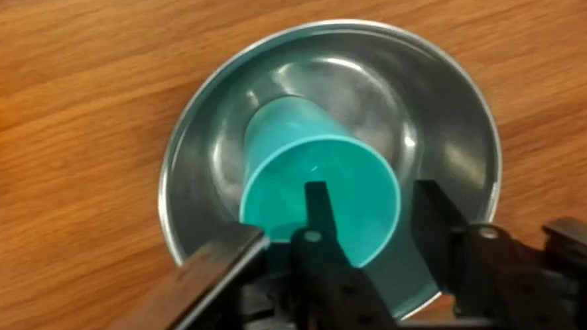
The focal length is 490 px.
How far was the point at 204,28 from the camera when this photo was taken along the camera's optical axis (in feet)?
0.633

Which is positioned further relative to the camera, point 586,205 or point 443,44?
point 586,205

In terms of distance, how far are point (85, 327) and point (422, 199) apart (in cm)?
17.7

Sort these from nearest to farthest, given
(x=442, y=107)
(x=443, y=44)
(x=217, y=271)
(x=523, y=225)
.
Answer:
1. (x=217, y=271)
2. (x=442, y=107)
3. (x=443, y=44)
4. (x=523, y=225)

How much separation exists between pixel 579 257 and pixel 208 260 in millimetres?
89

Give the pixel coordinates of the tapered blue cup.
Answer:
(311, 158)

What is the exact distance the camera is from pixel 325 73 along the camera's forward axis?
0.659ft

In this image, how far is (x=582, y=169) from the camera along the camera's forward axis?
23.6 cm

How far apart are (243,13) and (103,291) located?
14.4 centimetres

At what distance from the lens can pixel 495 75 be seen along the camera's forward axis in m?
0.214

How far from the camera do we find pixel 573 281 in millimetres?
117

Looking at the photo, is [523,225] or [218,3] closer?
[218,3]

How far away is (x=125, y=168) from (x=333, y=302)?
0.140 meters

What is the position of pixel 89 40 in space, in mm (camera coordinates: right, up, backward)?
(-80, 49, -190)

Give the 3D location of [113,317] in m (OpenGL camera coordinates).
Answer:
(-0.087, -0.074, -0.234)

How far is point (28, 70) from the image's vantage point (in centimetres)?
19.1

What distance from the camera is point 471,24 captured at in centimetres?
20.5

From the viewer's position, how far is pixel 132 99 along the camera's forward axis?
20.0 cm

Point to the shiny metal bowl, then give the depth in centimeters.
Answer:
(456,123), 18.4 centimeters
